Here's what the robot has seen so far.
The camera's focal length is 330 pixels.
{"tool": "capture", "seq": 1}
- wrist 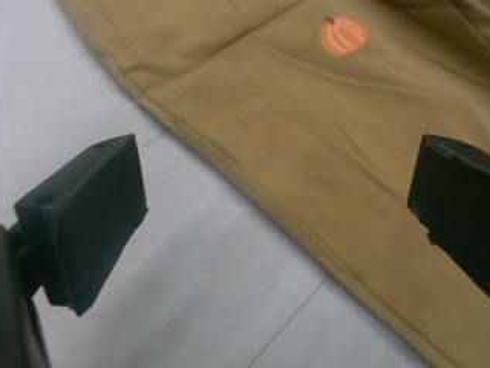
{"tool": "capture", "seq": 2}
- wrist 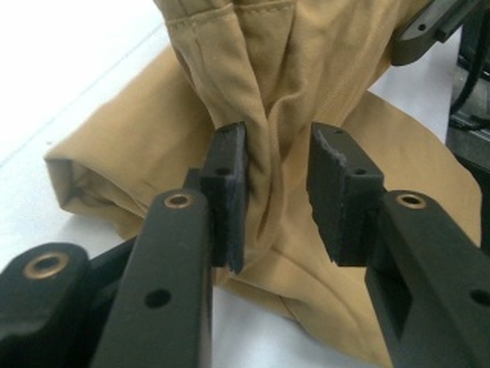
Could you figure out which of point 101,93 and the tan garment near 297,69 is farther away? Point 101,93
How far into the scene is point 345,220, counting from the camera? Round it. About 0.08 meters
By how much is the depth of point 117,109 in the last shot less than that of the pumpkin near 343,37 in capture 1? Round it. 0.03 meters
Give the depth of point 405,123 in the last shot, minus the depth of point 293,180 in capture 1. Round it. 0.06 meters
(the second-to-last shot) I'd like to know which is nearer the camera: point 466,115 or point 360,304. Point 360,304
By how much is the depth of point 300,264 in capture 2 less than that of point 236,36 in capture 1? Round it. 0.03 meters
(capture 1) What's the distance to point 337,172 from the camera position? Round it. About 0.14 meters
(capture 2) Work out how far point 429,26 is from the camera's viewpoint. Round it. About 0.14 meters
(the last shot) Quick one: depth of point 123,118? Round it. About 0.13 meters
